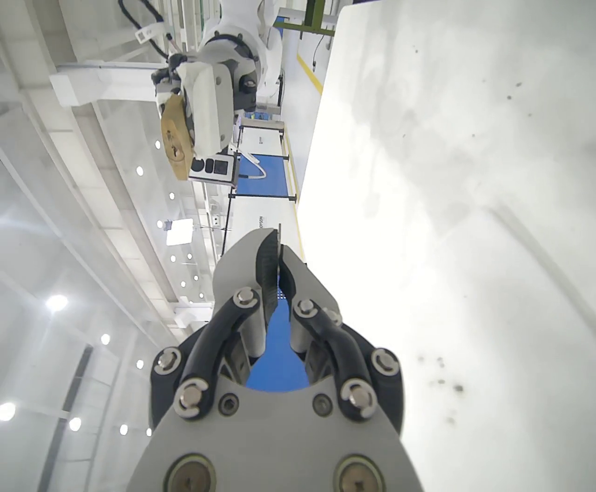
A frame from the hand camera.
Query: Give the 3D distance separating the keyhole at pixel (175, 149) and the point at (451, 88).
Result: It comes to 254mm.
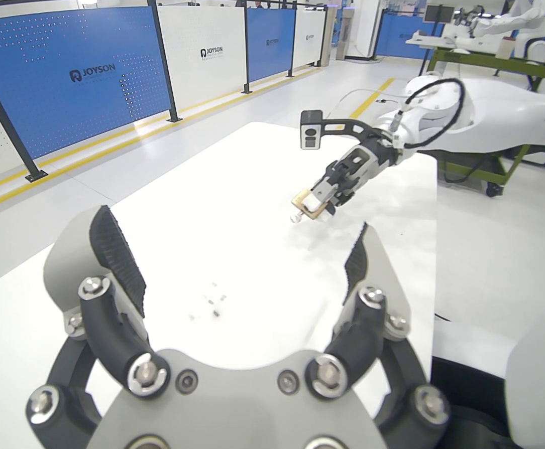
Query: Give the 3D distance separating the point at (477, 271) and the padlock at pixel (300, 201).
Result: It comes to 1302mm.
